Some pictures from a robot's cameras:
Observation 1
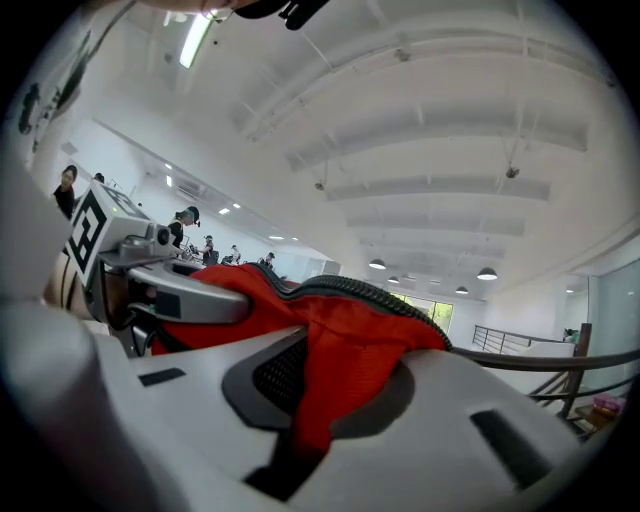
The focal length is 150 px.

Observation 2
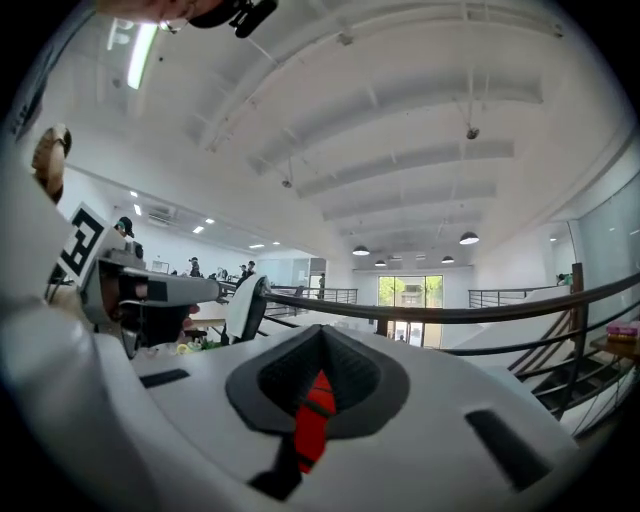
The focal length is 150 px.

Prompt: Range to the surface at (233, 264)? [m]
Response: Roughly 7.09 m.

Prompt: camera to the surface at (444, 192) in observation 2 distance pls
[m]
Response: The camera is 3.42 m from the surface at (444, 192) in observation 2.

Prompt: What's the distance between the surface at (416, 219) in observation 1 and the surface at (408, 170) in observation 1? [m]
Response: About 1.91 m.

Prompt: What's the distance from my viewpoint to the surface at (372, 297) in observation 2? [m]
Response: The depth is 6.94 m.

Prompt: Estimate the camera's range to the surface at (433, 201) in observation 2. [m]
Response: Roughly 3.63 m from the viewpoint.

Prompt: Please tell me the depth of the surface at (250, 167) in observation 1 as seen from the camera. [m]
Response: It's about 2.81 m away.

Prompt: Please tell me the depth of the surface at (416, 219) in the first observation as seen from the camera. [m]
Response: Roughly 4.11 m from the viewpoint.

